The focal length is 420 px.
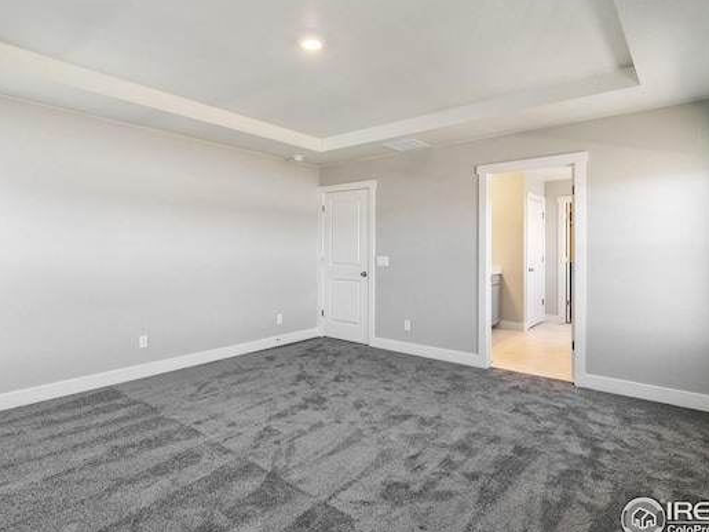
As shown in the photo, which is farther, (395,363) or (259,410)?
(395,363)

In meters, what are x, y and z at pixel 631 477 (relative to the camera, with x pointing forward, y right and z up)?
(2.30, 1.52, -1.17)

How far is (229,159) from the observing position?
4.88 m

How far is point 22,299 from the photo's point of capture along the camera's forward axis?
3365 mm

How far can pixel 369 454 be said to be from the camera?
2.56m

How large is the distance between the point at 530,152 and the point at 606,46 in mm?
1411

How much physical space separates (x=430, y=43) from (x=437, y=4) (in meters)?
0.43

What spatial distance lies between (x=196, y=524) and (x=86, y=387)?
2505 millimetres

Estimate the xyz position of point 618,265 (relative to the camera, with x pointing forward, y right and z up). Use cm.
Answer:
(366, 230, 0)

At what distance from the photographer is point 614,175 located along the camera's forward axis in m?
3.66

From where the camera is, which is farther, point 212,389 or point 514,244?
point 514,244

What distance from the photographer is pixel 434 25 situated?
2.51m

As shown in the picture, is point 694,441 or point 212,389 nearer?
point 694,441

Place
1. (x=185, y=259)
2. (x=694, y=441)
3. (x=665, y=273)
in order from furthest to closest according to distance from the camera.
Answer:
1. (x=185, y=259)
2. (x=665, y=273)
3. (x=694, y=441)

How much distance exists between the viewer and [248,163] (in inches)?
200

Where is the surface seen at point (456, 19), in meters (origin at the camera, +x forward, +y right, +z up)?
(2.45, 0.59, 1.42)

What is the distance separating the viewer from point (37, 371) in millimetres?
3442

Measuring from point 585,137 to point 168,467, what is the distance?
4.18 m

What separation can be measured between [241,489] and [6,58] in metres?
3.14

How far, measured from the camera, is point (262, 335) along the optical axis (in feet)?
17.2

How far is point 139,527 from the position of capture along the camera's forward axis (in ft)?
6.02

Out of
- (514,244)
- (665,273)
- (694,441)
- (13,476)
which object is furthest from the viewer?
(514,244)

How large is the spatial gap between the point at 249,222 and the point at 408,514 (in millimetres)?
3907
